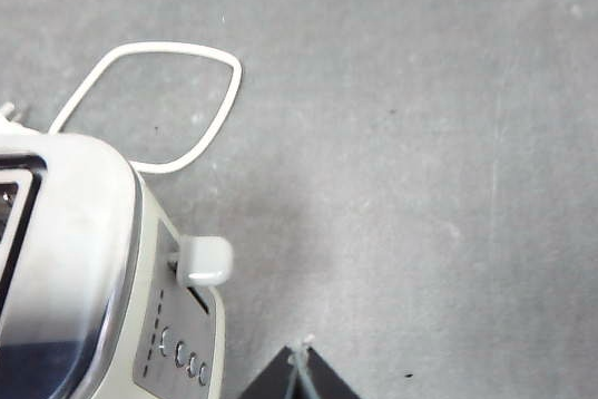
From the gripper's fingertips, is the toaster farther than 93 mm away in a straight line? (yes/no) yes
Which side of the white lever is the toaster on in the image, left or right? left
